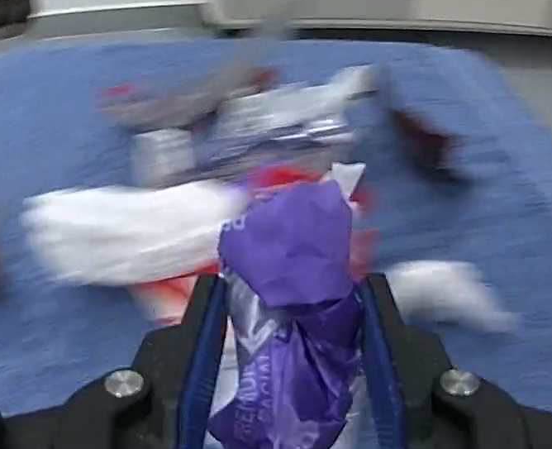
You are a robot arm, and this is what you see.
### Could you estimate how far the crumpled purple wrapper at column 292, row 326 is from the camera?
It's about 10.9 centimetres away.

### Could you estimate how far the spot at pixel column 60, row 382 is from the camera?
It's about 24.2 centimetres away.

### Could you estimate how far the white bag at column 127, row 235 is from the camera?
It's about 26.2 centimetres away.

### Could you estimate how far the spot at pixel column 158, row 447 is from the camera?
It's about 7.3 centimetres away.

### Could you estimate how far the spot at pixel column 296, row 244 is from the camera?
It's about 11.2 centimetres away.

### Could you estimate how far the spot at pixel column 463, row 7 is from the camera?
It's about 154.8 centimetres away.

